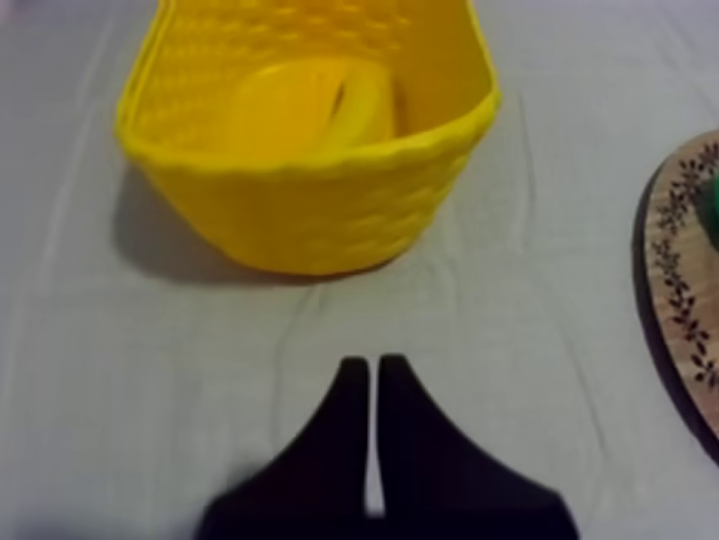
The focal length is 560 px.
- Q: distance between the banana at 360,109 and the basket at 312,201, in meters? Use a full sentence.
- The segment joining the banana at 360,109 and the basket at 312,201 has a length of 0.16 m.
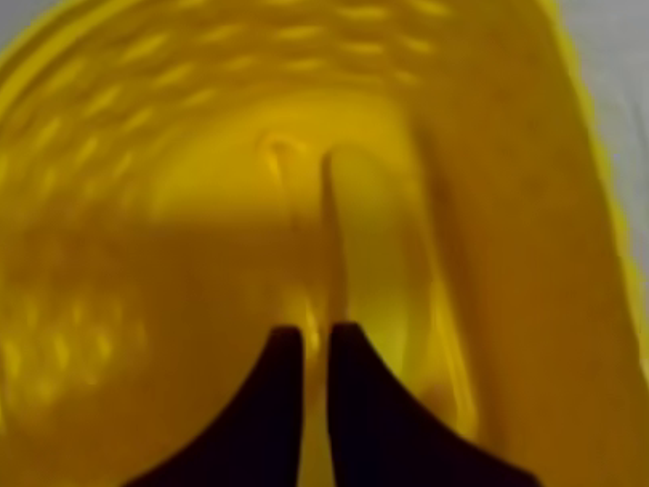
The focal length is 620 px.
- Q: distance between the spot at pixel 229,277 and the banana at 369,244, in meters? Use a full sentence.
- The segment joining the spot at pixel 229,277 and the banana at 369,244 has a length of 0.06 m.
